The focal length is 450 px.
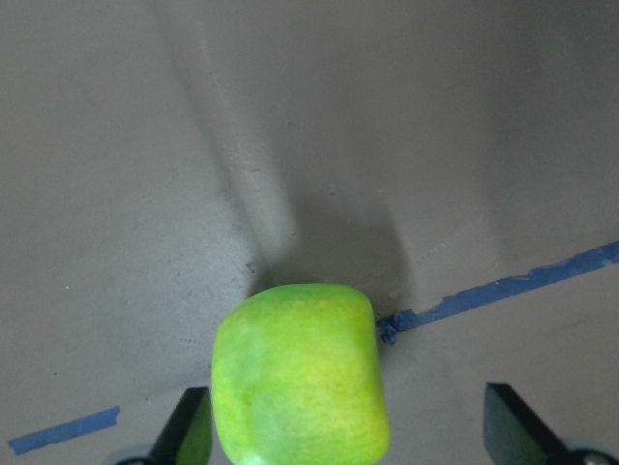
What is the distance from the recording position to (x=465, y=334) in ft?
0.732

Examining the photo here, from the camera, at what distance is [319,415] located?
159 millimetres

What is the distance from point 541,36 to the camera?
192mm

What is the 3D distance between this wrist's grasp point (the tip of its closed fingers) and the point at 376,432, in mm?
20

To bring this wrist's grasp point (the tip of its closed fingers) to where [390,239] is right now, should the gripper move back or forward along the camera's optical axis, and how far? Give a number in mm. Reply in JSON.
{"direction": "forward", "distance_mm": 55}

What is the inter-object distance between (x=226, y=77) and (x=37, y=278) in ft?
0.463

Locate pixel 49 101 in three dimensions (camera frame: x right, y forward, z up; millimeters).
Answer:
(-123, 210, 61)

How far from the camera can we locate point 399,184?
20.9 centimetres

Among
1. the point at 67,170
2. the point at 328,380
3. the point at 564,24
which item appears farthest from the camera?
the point at 67,170

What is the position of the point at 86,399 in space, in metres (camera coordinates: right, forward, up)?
(-0.123, 0.244, -0.091)

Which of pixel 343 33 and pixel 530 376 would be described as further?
pixel 530 376

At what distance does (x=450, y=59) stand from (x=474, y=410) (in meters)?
0.172

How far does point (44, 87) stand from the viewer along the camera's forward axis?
8.21 inches

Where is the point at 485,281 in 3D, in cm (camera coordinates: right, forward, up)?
(8.3, 21.7, -2.3)

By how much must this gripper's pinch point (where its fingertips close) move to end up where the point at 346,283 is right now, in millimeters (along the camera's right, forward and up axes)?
(6, 61, 33)

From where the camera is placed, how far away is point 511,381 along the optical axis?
0.227m

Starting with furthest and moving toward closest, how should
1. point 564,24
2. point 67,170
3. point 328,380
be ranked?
1. point 67,170
2. point 564,24
3. point 328,380

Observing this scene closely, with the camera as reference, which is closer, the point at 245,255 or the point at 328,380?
the point at 328,380

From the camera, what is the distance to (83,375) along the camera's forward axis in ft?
0.791

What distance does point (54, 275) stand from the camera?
0.752ft

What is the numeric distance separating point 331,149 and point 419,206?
0.161ft

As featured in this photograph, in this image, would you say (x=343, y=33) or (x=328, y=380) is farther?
(x=343, y=33)

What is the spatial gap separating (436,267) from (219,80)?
134mm

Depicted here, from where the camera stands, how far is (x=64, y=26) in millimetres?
202

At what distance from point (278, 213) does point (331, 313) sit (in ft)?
0.207

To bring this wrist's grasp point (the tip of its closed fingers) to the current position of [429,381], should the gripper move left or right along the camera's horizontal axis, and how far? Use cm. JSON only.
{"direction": "right", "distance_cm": 4.9}

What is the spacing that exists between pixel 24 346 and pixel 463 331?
230 mm
